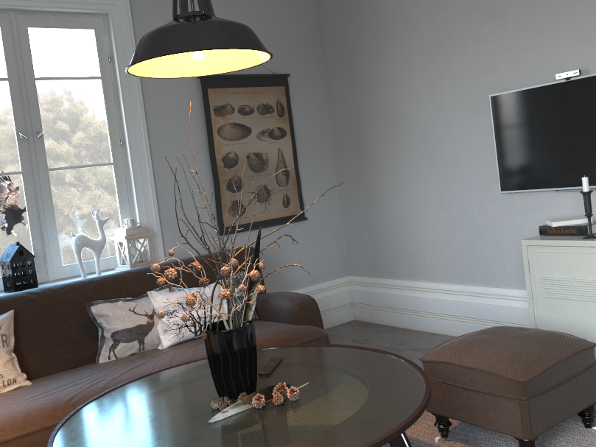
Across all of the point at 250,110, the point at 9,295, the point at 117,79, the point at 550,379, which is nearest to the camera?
the point at 550,379

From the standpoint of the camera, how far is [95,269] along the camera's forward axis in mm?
4176

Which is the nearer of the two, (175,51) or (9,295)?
(175,51)

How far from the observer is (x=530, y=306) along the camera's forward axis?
341 cm

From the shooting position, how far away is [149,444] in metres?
2.03

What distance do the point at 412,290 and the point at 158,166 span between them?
6.61 ft

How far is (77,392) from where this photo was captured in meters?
2.86

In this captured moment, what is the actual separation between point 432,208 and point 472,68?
3.29ft

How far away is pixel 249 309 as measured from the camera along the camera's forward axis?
2331mm

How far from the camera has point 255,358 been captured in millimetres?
2292

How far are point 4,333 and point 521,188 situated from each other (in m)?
2.92

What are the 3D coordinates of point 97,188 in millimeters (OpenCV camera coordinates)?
(-1282, -227, 4194)

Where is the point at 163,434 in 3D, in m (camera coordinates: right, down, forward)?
(-0.43, 0.67, 2.10)

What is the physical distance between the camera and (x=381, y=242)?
5.00 meters

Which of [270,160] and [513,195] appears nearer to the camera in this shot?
[513,195]

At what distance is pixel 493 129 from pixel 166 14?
2314 mm

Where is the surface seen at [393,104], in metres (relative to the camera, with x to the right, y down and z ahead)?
(0.69, -0.86, 4.68)

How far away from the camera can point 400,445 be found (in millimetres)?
2261

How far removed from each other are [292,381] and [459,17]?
107 inches

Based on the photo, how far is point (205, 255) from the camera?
3.97m

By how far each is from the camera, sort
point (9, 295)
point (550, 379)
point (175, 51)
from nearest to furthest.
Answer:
point (175, 51)
point (550, 379)
point (9, 295)

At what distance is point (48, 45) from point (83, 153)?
27.3 inches
